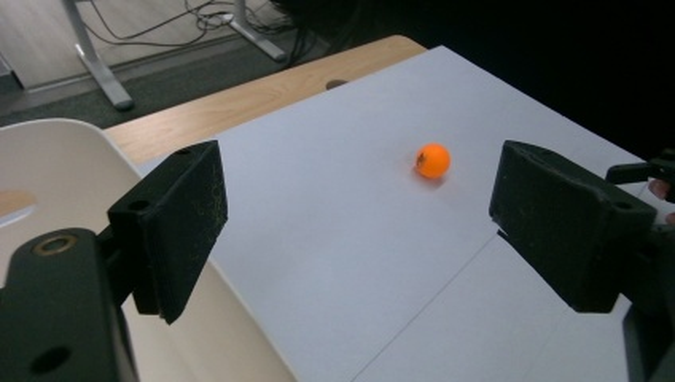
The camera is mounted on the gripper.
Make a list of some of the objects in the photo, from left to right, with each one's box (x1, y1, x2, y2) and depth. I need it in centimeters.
- white plastic bin: [0, 119, 295, 382], 21.0 cm
- orange ball: [416, 143, 452, 178], 39.3 cm

